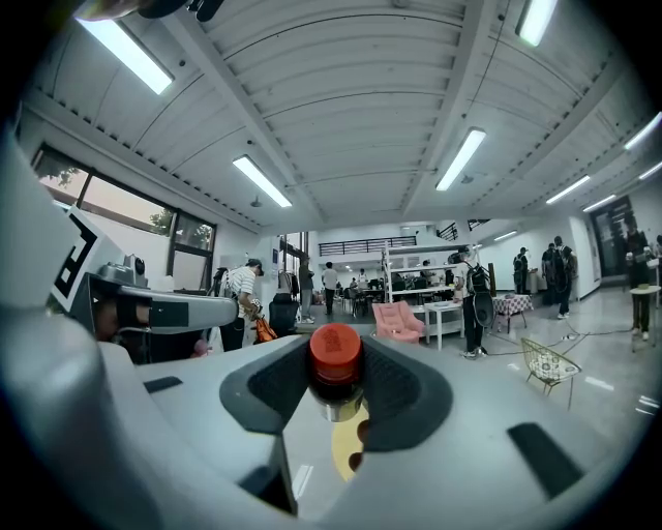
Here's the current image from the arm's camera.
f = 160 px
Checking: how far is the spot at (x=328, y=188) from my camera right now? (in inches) I'd estimate 104.5 in.
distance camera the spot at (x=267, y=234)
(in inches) It's roughly 162.8 in from the lens.
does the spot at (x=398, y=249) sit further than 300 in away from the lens no
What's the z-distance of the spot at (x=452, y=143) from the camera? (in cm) About 145.5 cm from the camera.
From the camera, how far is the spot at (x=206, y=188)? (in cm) The spot at (x=206, y=188) sits about 219.3 cm away.
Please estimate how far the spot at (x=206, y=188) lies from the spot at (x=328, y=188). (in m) Around 2.252 m.
